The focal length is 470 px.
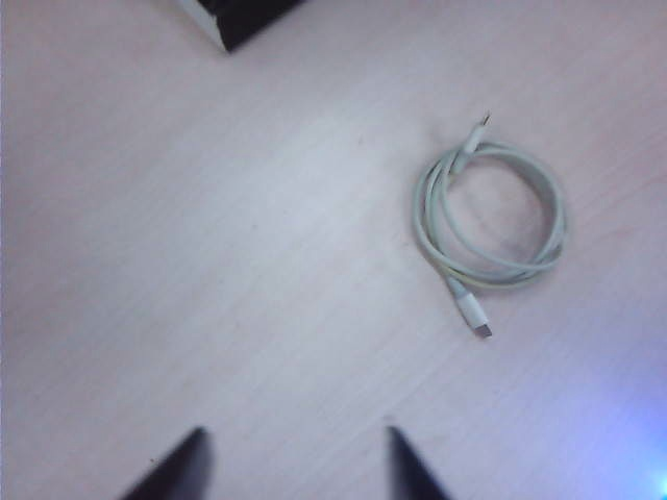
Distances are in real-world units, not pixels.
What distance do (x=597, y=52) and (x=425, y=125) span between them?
11.7 centimetres

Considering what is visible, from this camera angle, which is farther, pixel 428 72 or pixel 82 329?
pixel 428 72

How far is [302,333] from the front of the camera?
23.9 cm

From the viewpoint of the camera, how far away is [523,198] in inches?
10.31

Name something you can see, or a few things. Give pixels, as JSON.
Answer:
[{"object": "cable", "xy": [421, 208]}]

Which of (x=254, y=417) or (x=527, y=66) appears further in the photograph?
(x=527, y=66)

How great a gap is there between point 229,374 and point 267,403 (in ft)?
0.076

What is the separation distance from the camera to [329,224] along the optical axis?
0.822 feet

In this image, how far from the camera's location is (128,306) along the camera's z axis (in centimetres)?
23.4

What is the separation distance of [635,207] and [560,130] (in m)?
0.060

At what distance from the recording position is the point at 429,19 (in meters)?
0.279

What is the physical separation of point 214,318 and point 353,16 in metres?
0.188

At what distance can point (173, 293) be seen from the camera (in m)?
0.237

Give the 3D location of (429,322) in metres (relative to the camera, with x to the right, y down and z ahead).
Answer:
(0.045, 0.037, 0.245)

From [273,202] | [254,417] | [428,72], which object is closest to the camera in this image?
[254,417]

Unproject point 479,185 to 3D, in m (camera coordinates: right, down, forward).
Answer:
(0.076, -0.036, 0.261)

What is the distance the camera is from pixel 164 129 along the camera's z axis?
253 mm

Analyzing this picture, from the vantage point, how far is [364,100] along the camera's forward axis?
0.872ft
